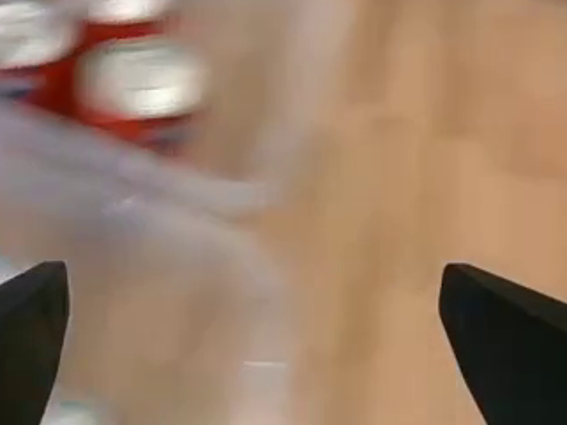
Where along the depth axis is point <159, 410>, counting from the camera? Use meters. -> Roughly 0.339 meters from the viewpoint.
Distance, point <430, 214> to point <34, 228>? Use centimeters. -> About 29.4 centimeters apart.
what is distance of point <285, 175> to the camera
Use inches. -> Point <285, 175> sits about 17.2 inches away.
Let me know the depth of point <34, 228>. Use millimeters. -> It's 357 millimeters away.
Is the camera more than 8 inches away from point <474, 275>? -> No
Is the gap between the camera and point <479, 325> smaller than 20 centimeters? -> Yes
